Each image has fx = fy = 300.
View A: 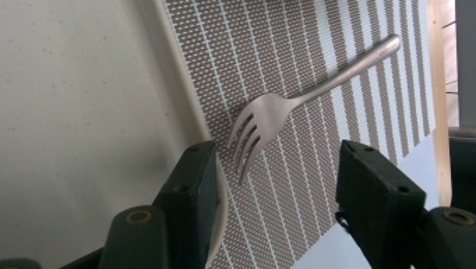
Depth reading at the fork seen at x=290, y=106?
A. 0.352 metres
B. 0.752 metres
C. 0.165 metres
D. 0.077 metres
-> C
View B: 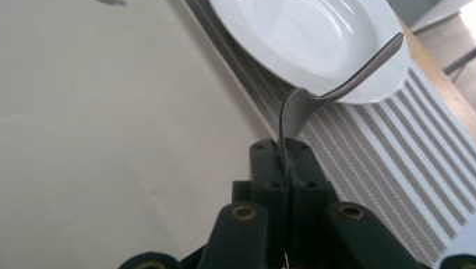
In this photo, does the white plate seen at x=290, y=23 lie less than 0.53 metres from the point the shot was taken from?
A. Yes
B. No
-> A
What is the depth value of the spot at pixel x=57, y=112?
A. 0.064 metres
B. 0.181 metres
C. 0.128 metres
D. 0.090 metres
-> B
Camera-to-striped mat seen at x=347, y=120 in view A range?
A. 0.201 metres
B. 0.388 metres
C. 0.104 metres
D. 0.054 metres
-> A
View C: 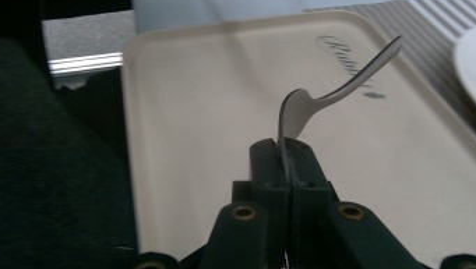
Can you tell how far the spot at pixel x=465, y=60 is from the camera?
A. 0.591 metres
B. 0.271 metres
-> B
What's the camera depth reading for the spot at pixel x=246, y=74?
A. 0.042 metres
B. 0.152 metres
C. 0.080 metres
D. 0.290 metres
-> D
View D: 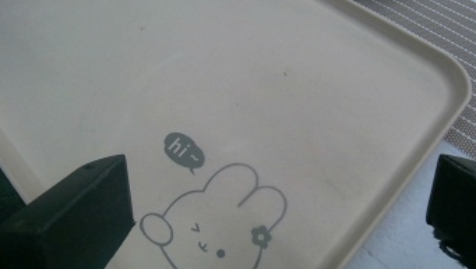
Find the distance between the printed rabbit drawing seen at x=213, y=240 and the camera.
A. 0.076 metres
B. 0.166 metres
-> B
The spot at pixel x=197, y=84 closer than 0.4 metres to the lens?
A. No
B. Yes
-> B
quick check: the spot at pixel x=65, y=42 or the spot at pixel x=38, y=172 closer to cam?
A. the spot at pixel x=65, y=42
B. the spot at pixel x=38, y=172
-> B
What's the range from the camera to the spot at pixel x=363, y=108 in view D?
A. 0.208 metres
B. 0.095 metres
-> A
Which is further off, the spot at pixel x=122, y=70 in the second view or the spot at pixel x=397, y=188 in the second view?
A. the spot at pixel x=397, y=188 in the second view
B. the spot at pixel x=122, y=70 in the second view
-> A
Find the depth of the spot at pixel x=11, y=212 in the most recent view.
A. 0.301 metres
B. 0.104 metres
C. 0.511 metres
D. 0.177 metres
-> D
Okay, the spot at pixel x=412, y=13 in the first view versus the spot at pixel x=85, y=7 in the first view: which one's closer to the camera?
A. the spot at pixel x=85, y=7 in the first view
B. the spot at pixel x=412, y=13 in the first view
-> A
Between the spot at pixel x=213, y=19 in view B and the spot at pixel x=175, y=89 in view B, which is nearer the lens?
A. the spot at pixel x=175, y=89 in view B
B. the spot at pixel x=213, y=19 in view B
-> A
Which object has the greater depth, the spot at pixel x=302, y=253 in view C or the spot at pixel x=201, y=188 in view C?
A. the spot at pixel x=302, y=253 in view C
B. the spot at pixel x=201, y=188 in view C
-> B
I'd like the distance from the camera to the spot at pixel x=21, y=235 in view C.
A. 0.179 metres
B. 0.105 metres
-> A
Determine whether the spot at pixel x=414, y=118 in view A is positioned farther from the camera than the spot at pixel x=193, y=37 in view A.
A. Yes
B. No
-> A
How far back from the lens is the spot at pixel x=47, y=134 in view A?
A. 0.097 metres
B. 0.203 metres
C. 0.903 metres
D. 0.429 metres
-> A
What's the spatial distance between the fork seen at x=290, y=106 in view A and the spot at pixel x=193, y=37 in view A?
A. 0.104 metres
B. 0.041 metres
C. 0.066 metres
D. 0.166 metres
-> C
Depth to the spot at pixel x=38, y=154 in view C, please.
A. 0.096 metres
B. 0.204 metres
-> B
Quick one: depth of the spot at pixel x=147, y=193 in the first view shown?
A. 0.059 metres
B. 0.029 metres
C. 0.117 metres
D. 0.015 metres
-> C
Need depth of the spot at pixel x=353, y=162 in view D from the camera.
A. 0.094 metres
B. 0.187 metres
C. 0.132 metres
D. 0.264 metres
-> B
